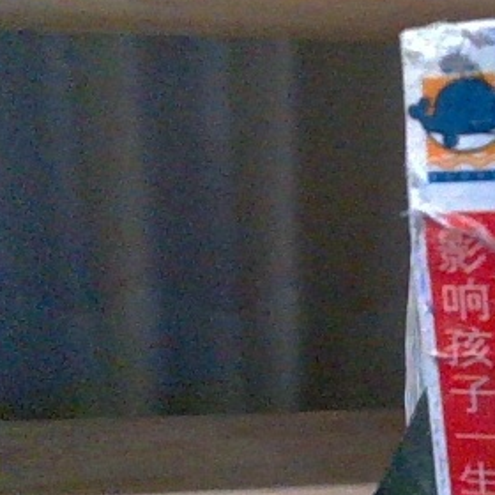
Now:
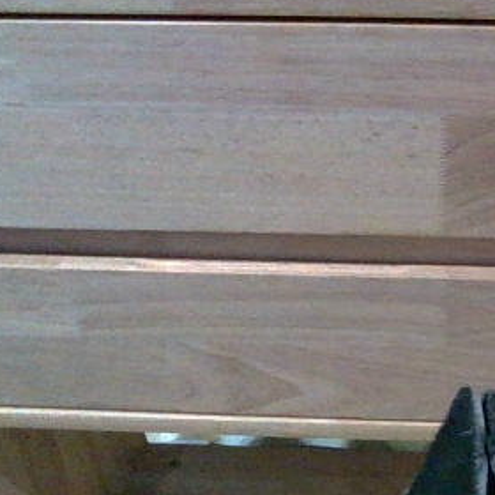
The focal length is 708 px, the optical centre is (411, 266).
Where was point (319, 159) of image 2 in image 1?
out of view
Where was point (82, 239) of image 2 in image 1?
out of view
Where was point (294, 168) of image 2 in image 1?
out of view
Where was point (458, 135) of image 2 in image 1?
out of view
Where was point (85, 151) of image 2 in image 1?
out of view
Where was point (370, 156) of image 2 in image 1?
out of view
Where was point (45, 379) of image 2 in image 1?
out of view
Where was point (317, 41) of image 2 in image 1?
out of view
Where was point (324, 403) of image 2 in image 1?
out of view
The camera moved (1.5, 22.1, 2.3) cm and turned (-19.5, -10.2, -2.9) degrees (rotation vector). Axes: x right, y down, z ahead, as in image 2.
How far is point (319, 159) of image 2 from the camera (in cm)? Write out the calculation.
In image 1: out of view, so can't triangulate
Estimated depth ≈ 41.9 cm
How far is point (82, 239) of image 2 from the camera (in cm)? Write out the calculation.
In image 1: out of view, so can't triangulate
Estimated depth ≈ 46.7 cm
